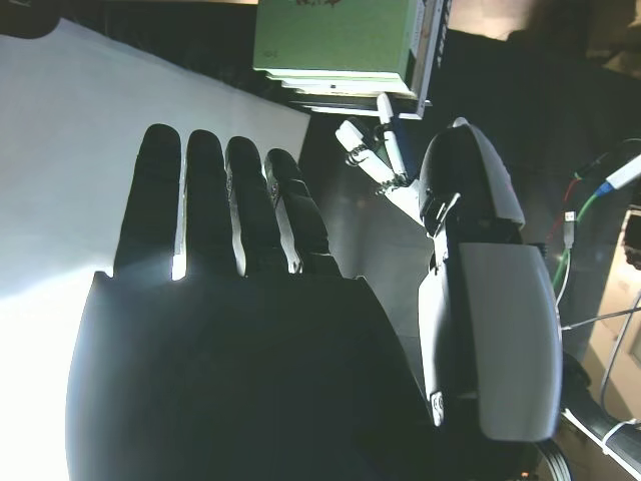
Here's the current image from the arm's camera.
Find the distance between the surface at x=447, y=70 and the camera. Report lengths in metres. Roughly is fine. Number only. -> 0.91
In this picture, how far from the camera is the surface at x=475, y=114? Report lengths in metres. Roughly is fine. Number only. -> 0.94
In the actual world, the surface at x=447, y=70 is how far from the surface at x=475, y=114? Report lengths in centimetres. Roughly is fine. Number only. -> 15
